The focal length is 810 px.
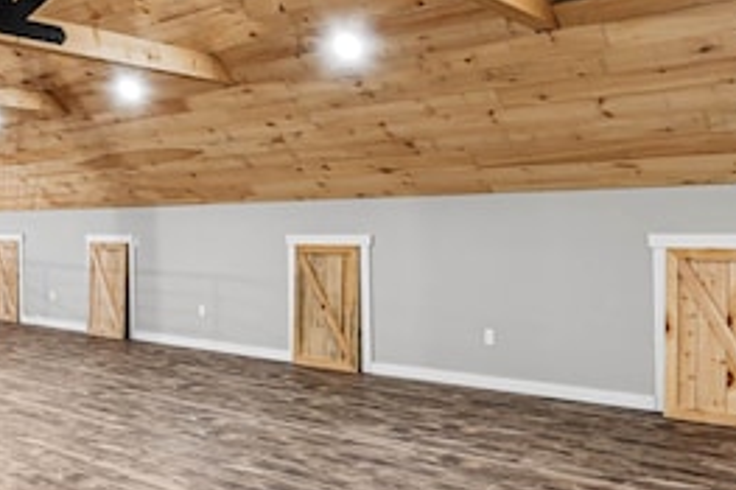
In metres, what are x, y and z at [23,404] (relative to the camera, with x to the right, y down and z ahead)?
(-2.69, 1.25, 6.02)

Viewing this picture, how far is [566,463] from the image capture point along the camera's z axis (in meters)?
5.06

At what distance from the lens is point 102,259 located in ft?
33.1

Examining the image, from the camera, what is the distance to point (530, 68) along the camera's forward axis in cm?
547

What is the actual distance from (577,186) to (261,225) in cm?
343

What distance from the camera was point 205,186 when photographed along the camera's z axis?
28.6 feet

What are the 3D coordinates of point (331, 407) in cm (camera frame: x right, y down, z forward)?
(-33, 127, 643)

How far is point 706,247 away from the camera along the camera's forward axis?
6295 mm

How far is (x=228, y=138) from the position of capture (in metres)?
7.55

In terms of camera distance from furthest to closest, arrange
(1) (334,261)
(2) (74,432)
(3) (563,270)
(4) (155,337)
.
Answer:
(4) (155,337)
(1) (334,261)
(3) (563,270)
(2) (74,432)

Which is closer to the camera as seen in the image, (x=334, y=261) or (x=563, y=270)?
(x=563, y=270)

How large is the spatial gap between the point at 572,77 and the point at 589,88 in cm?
15

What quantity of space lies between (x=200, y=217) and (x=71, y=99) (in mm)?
2100

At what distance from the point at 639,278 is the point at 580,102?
1.62 metres

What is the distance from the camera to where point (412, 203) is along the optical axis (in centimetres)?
765

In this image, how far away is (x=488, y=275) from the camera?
7.21m

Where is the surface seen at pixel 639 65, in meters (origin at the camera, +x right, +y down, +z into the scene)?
(1.58, -1.08, 5.21)

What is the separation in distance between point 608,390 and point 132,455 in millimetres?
3743

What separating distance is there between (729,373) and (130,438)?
166 inches

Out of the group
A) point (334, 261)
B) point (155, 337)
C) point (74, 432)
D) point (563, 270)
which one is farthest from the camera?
point (155, 337)

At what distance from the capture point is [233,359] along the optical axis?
8.59 metres

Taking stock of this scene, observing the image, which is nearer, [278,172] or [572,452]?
[572,452]
